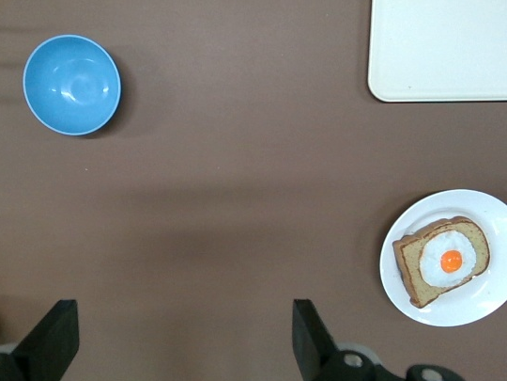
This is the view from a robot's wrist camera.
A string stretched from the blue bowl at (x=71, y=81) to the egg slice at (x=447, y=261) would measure 630 mm.
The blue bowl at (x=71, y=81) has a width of 134 mm.
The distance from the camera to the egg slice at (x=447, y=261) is 552 mm.
